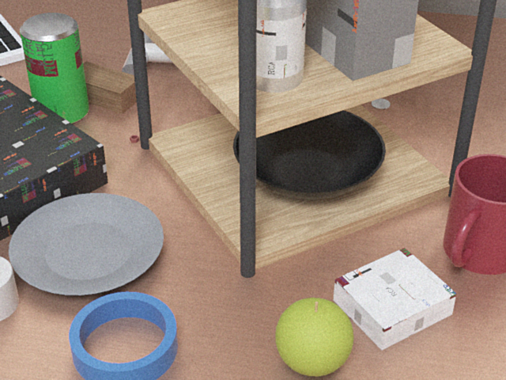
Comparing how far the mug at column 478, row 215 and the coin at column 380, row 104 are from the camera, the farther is the coin.
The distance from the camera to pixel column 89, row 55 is 1.20 meters.
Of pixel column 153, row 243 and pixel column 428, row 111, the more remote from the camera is pixel column 428, row 111.
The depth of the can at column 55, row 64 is 1.01 meters.
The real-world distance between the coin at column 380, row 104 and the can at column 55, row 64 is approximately 0.40 meters.
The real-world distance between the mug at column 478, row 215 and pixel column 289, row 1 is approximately 0.27 meters.
